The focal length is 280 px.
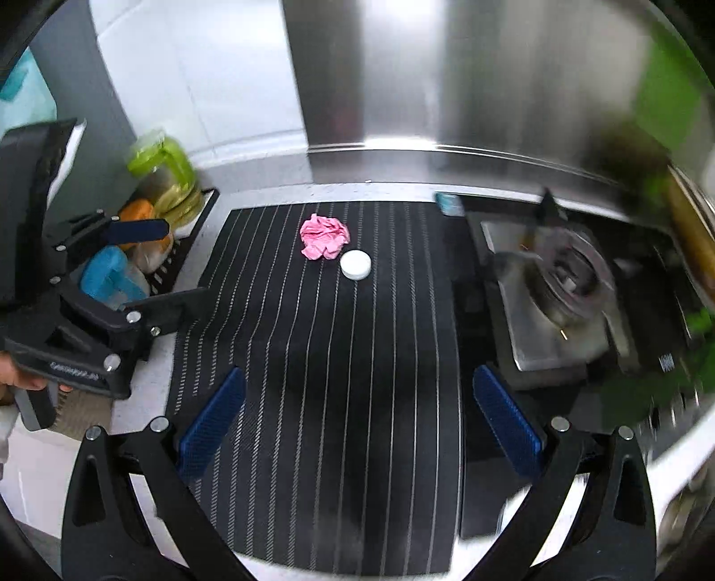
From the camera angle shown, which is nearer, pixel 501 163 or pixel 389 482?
pixel 389 482

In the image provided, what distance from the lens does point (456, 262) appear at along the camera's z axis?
0.300 metres

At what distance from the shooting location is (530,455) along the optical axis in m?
0.058

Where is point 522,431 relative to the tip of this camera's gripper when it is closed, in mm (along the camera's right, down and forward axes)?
(50, 7, -63)

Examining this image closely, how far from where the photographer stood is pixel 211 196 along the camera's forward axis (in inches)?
15.42

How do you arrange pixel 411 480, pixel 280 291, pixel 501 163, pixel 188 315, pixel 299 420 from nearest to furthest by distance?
pixel 188 315 → pixel 411 480 → pixel 299 420 → pixel 280 291 → pixel 501 163

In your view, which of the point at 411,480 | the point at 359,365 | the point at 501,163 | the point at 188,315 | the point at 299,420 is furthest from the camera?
the point at 501,163

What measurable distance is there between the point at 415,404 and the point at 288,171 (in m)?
0.357

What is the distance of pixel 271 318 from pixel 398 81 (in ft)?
1.050

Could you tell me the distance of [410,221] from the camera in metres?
0.343

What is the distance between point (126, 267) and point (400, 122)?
400mm

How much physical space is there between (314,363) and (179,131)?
40.3cm

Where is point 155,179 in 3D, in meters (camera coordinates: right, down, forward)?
(-0.327, -0.178, 0.328)

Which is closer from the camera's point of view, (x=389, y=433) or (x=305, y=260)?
(x=389, y=433)

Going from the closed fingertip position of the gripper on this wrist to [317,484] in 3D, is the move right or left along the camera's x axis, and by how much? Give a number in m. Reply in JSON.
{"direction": "left", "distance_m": 0.036}

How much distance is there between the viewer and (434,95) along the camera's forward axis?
0.901ft

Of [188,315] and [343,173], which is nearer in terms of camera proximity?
[188,315]

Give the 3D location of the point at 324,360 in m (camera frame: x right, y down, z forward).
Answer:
(-0.032, 0.067, 0.254)

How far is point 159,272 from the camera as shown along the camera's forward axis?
1.079 ft

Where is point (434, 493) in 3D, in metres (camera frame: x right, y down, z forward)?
(0.065, 0.175, 0.182)

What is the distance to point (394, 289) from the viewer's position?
0.290m

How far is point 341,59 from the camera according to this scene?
242mm

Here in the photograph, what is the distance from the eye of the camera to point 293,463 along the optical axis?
20.4 centimetres

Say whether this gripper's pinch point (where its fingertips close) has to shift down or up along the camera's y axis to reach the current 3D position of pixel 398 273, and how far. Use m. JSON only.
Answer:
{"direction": "up", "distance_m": 0.054}

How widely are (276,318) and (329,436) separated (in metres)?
0.132

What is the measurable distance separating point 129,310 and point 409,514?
247 mm

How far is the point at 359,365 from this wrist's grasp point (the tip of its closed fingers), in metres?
0.126
